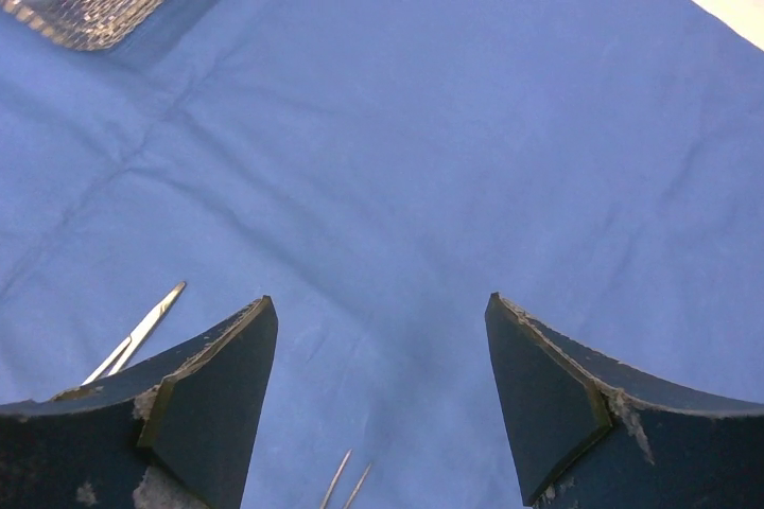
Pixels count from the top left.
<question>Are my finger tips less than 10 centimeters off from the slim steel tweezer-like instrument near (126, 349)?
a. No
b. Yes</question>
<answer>a. No</answer>
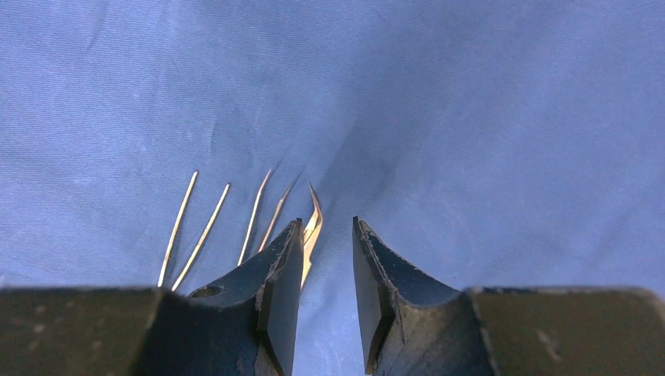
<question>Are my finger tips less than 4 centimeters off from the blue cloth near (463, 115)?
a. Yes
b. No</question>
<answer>b. No</answer>
